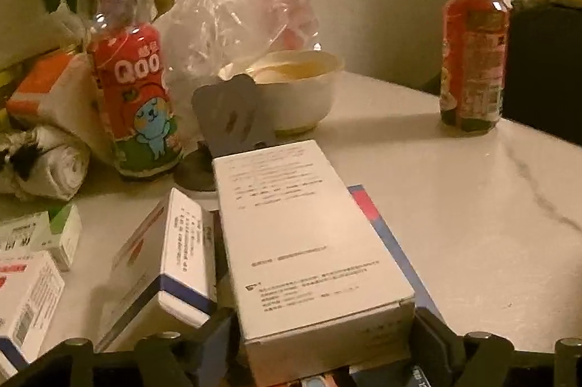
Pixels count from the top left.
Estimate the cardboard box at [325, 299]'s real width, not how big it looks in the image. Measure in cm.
roughly 5.4 centimetres
